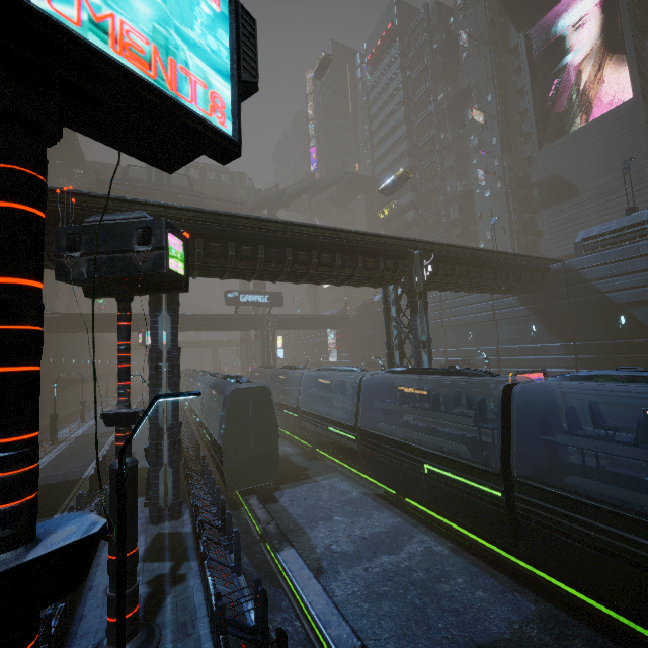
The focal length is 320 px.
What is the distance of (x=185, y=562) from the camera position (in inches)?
388

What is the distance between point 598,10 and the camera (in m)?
44.4

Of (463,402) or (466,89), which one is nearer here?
(463,402)

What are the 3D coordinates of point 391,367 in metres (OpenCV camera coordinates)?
(4.38, 2.80, 21.09)

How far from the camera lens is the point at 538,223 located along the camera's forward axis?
3919cm

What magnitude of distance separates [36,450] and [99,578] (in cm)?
1099

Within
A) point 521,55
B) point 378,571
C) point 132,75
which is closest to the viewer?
point 132,75

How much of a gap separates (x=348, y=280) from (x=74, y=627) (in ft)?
52.3

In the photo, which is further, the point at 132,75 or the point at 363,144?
the point at 363,144

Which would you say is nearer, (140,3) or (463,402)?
(140,3)

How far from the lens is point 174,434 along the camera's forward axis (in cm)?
1280

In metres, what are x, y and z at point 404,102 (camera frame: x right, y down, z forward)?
(13.61, -37.41, 54.78)

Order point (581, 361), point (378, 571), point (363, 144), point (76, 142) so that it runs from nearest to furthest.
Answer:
point (378, 571) → point (581, 361) → point (76, 142) → point (363, 144)

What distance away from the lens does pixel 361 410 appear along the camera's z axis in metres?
16.9

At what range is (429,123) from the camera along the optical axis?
53531 millimetres

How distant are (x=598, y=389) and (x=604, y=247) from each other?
9.72 m

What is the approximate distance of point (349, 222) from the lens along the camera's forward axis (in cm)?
7825

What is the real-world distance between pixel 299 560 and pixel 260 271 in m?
11.5

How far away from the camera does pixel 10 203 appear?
1.92 meters

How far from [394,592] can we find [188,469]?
1015 centimetres

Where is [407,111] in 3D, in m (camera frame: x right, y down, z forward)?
(13.99, -35.54, 54.28)

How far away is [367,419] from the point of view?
16953 millimetres

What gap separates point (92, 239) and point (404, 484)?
1406 centimetres
